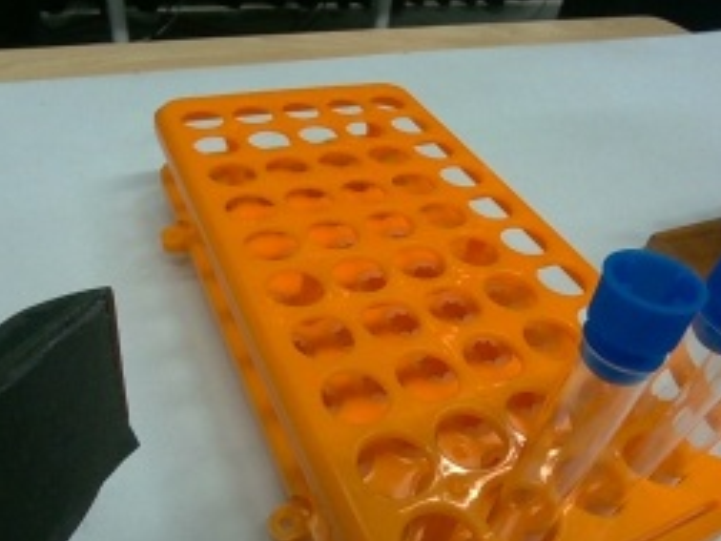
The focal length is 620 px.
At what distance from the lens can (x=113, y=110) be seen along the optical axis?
0.363 meters

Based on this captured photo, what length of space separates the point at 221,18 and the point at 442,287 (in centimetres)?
213.0

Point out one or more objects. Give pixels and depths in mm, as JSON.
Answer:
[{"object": "orange rack", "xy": [379, 319], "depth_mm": 194}]

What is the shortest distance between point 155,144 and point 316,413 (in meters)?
0.232

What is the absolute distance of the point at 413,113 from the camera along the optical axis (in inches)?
11.81

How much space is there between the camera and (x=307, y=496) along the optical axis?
16.8 centimetres

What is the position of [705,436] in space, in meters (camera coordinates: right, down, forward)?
(0.093, 0.045, 0.164)

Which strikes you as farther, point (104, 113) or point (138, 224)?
point (104, 113)

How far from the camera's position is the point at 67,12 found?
2.000 metres

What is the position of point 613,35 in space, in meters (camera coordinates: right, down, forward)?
(0.259, -0.240, 0.636)

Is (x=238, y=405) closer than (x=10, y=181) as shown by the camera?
Yes

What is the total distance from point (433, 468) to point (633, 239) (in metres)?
0.226

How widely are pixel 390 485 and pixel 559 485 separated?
0.040 m

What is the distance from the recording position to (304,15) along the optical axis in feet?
7.251

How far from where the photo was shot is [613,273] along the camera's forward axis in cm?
10.1

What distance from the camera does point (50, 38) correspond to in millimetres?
1858

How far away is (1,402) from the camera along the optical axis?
6.2cm

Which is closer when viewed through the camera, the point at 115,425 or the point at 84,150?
the point at 115,425
